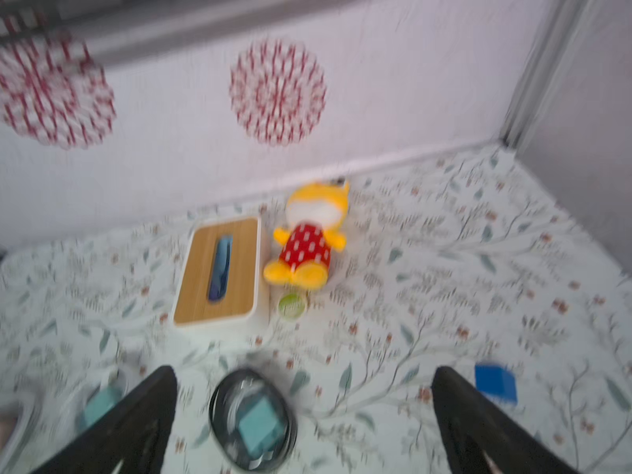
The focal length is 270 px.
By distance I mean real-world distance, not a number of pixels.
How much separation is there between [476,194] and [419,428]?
37.6 centimetres

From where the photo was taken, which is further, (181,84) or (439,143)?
(439,143)

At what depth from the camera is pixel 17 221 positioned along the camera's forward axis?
564 mm

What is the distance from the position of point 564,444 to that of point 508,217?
0.962 feet

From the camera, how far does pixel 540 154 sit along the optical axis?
50.2 cm

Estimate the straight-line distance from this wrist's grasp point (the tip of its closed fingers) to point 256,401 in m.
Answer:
0.273

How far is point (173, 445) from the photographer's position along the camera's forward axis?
12.86 inches

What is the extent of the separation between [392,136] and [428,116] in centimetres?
7.7

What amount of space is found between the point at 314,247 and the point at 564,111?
1.488 ft

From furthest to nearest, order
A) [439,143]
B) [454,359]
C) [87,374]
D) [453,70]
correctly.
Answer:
[439,143]
[453,70]
[87,374]
[454,359]

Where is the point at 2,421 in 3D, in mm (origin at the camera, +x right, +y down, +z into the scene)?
(-422, 231, 341)

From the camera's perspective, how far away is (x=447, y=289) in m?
0.396

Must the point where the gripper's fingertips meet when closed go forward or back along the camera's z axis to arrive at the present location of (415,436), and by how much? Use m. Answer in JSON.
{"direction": "forward", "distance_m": 0.205}

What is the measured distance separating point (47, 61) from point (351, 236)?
541mm

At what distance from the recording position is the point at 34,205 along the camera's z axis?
546 millimetres

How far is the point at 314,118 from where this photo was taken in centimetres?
51.7

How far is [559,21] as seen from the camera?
0.411 meters

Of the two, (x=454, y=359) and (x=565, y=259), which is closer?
(x=454, y=359)

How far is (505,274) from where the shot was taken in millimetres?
396

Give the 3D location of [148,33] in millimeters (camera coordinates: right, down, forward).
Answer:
(-251, -284, 380)

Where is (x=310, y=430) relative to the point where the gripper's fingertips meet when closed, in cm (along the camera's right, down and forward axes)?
(-0.4, 16.5, 22.1)

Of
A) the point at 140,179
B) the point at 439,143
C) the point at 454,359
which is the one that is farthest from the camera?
the point at 439,143

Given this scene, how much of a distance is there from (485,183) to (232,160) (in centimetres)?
49.9

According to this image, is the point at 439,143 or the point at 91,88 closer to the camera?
the point at 91,88

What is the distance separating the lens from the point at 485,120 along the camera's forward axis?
57.7 cm

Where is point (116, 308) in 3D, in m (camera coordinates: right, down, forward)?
(-0.358, 0.118, 0.460)

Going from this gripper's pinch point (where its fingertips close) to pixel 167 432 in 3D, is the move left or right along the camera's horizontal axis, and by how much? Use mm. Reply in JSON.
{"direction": "left", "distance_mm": 47}
